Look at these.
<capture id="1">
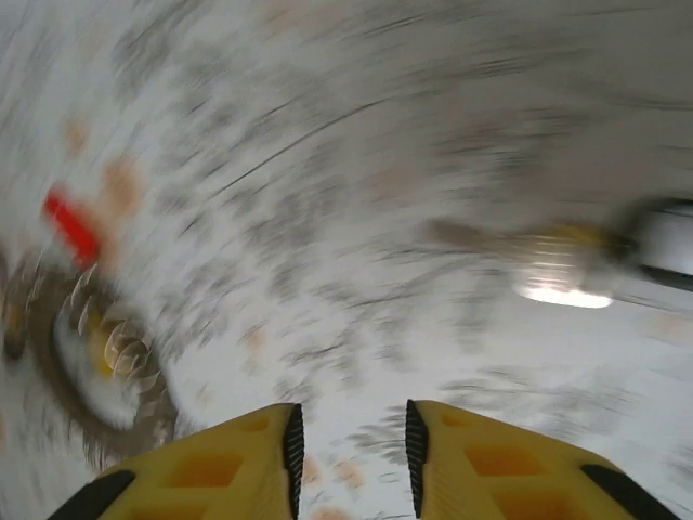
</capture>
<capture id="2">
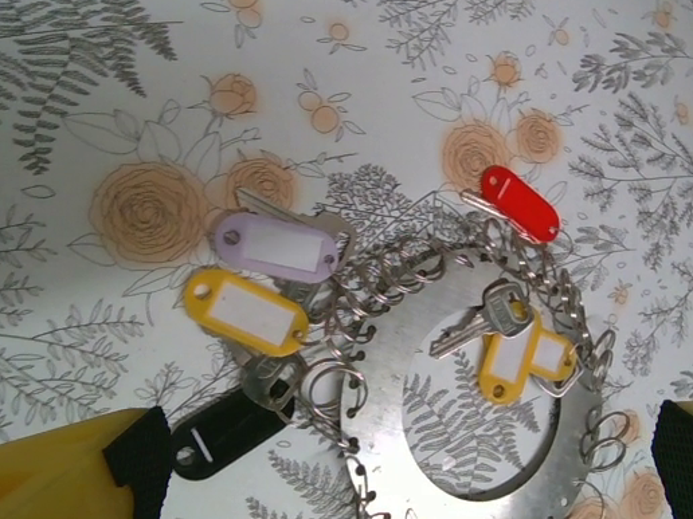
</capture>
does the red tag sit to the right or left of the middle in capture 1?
left
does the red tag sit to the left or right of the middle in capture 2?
right
